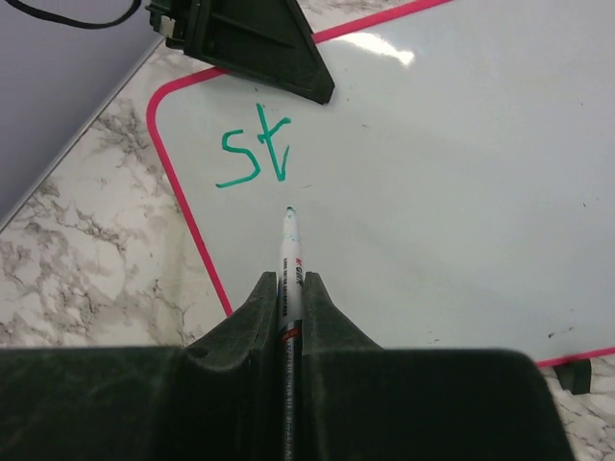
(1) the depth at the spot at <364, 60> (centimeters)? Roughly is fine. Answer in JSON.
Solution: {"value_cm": 22}
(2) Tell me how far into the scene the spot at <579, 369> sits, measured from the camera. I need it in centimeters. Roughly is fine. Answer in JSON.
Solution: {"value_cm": 29}
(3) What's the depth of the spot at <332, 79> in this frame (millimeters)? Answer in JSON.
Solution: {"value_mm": 224}
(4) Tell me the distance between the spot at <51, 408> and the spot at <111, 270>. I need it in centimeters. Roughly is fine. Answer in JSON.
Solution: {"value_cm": 46}
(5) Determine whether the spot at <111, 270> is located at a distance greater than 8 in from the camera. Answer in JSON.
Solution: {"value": true}
